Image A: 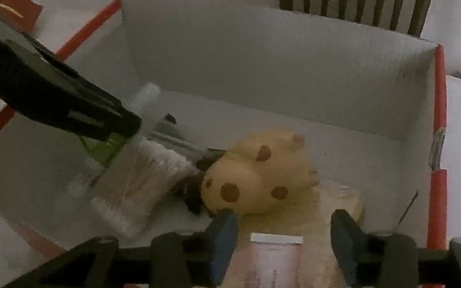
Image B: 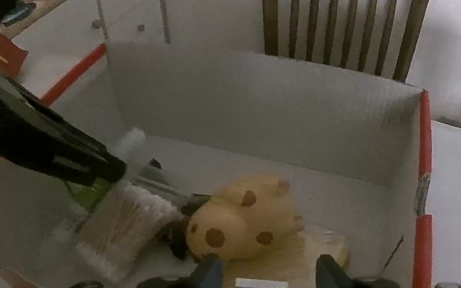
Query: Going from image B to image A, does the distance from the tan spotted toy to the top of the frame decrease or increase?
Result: Decrease
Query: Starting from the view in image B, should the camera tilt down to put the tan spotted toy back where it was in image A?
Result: Yes
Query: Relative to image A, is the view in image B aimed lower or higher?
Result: Higher
